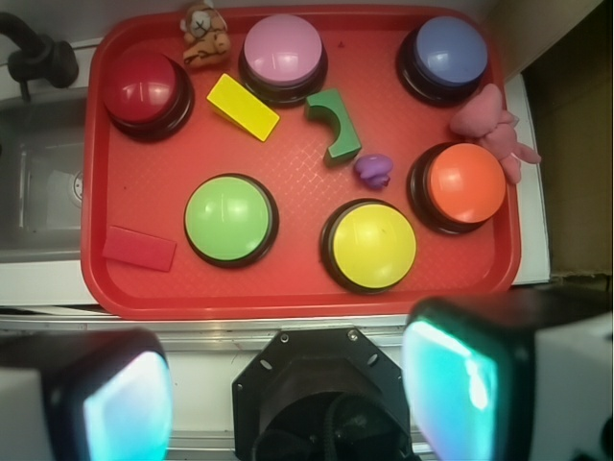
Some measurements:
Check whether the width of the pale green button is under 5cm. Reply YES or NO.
NO

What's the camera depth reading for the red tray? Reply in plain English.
It's about 29.0cm away.

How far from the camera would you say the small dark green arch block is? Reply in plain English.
I'd say 28.9cm.

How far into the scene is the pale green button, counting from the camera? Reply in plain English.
Somewhere near 26.0cm.

